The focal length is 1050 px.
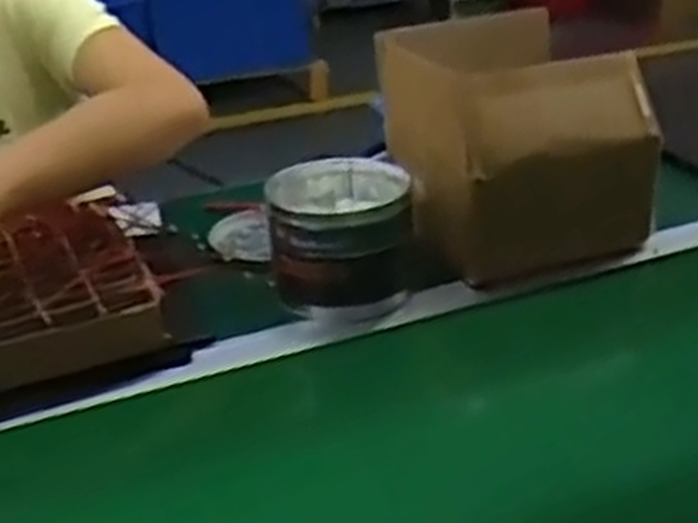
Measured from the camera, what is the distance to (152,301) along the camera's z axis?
0.851 m

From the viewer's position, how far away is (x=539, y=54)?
3.552 ft

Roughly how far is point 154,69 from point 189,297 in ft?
0.764

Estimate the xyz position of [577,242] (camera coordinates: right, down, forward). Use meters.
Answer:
(0.219, -0.018, 0.995)

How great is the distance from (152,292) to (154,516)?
0.542 m

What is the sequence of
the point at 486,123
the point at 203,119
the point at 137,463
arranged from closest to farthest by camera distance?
the point at 486,123, the point at 203,119, the point at 137,463

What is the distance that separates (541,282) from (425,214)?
0.424 feet

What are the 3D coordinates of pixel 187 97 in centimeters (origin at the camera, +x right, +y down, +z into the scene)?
(-14.2, -14.5, 95.8)

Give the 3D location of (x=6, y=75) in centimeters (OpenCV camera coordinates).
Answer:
(-34.3, -18.7, 110.3)

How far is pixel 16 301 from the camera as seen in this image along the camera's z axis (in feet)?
2.800

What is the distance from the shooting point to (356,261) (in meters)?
0.877

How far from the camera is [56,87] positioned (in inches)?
43.69

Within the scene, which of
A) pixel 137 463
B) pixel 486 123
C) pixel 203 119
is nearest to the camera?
pixel 486 123

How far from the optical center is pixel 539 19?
1055mm

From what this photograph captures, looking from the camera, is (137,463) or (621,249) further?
(137,463)

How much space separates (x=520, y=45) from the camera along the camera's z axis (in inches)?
41.46

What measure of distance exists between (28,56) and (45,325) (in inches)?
14.81

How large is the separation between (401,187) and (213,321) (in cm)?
20.9

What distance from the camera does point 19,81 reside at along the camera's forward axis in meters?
1.106

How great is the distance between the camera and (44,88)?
1108 mm

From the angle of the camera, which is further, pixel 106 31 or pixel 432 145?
pixel 106 31

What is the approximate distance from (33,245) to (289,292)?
22.2cm

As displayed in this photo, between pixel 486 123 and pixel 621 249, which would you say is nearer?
pixel 486 123
